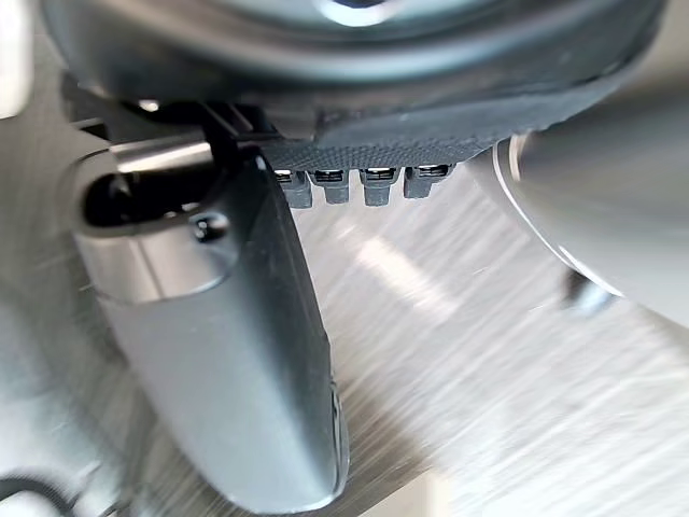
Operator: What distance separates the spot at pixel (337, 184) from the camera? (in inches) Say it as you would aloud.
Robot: five inches
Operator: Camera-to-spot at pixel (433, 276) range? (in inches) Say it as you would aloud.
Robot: twenty-four inches
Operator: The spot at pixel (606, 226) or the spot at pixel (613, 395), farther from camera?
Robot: the spot at pixel (613, 395)
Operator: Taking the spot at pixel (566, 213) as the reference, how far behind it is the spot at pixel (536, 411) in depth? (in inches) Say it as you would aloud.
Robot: twenty inches
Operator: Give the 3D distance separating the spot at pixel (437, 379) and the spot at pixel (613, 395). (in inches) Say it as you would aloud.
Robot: twelve inches
